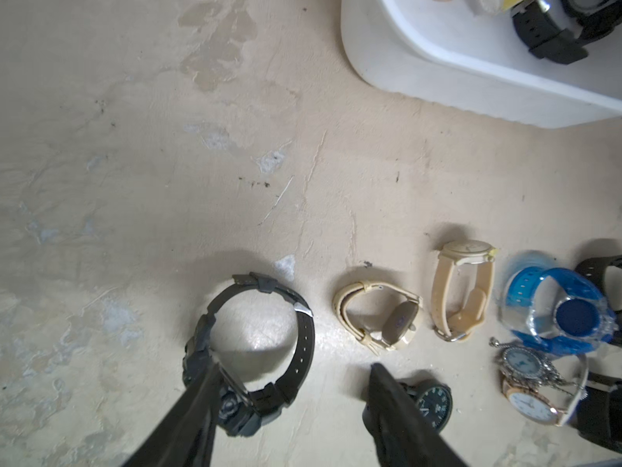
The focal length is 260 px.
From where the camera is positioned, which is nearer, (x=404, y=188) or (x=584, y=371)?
(x=404, y=188)

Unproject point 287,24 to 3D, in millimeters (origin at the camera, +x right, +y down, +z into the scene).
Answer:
(-16, -134, 174)

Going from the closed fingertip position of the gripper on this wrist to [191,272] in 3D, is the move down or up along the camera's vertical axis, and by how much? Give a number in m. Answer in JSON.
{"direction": "up", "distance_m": 0.024}

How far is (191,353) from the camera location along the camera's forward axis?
14.5cm

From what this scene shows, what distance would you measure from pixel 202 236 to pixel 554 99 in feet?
0.73

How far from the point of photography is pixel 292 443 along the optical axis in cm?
19.1

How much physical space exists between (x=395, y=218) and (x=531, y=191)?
13.4 centimetres

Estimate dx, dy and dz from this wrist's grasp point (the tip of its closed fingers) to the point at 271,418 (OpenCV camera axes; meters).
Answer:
(-0.016, 0.046, 0.048)

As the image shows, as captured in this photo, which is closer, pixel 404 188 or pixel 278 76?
pixel 278 76

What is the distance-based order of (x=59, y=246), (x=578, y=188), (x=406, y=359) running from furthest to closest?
1. (x=578, y=188)
2. (x=406, y=359)
3. (x=59, y=246)

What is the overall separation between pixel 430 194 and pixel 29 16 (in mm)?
277

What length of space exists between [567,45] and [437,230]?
0.528 feet

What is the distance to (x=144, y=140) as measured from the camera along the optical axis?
0.15 m

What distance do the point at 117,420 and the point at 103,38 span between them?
21.8 centimetres

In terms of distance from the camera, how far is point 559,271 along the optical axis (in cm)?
22.3

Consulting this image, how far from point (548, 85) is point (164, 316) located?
25.3 cm

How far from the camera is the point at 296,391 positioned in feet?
0.51

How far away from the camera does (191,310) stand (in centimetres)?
16.6

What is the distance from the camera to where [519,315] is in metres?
0.22

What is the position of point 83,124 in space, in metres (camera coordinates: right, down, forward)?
(-0.135, -0.060, 0.144)

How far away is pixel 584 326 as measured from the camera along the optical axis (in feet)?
0.74

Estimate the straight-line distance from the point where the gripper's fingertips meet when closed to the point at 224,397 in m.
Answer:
0.06

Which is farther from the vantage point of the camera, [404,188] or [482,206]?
[482,206]

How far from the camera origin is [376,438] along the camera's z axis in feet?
0.30

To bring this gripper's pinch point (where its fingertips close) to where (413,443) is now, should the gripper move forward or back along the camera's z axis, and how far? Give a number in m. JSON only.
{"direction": "back", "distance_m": 0.030}

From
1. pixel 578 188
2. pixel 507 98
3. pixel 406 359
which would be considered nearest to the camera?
pixel 507 98

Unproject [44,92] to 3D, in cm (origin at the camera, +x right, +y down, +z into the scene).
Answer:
(-15.3, -7.6, 13.8)
